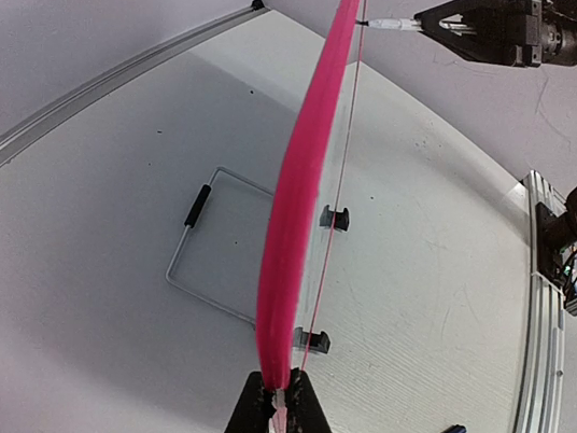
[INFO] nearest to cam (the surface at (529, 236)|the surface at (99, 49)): The surface at (99, 49).
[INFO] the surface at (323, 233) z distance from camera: 0.44 m.
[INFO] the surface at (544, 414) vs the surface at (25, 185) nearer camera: The surface at (25, 185).
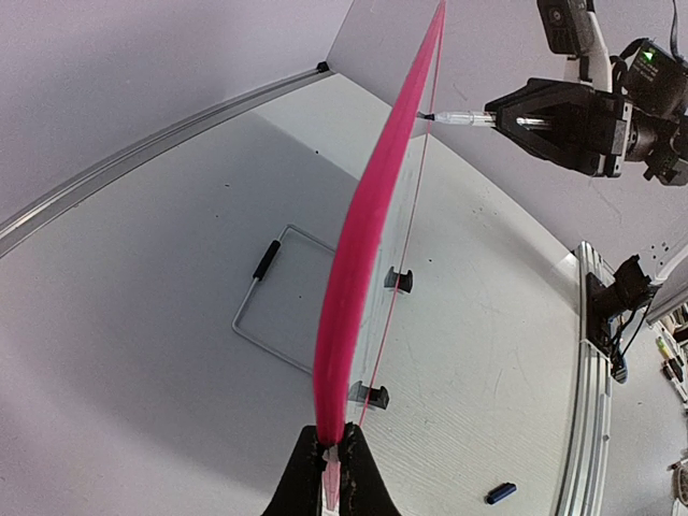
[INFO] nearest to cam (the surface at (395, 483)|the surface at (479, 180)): The surface at (395, 483).
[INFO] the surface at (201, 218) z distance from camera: 0.41 m.
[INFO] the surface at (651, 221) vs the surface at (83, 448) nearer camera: The surface at (83, 448).
